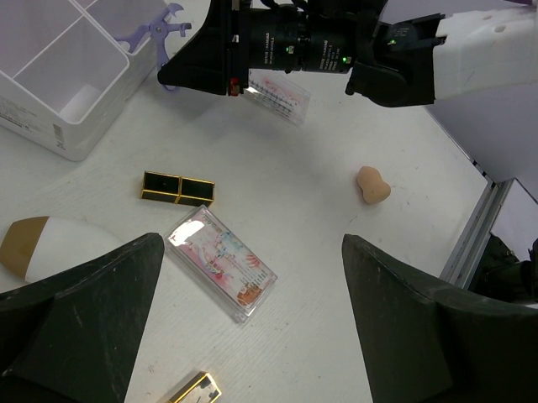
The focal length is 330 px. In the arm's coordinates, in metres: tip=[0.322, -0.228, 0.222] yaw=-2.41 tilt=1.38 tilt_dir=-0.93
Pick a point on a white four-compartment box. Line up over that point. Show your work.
White four-compartment box: at (68, 77)
Going straight down, the gripper lands at: (168, 311)
Offset right in the image ≈ -0.133 m
Offset up in the image ≈ 0.202 m
Image right, in the arm's axes = (cos(yaw), sin(yaw)) = (cos(-2.41), sin(-2.41)) = (-0.744, -0.668)
Image up, in the arm's axes = (-sin(yaw), cos(yaw)) = (0.668, -0.744)
Move = offset right × image right + offset up × image up = -0.133 × (-0.744, -0.668) + 0.202 × (0.668, -0.744) = (0.234, -0.061) m
New position = tip + move = (0.322, -0.228) + (0.234, -0.061) = (0.556, -0.289) m
Length of the move = √(0.234² + (-0.061)²) = 0.242 m
Lined up already (within 0.02 m)? 0.242 ≥ 0.02, so no
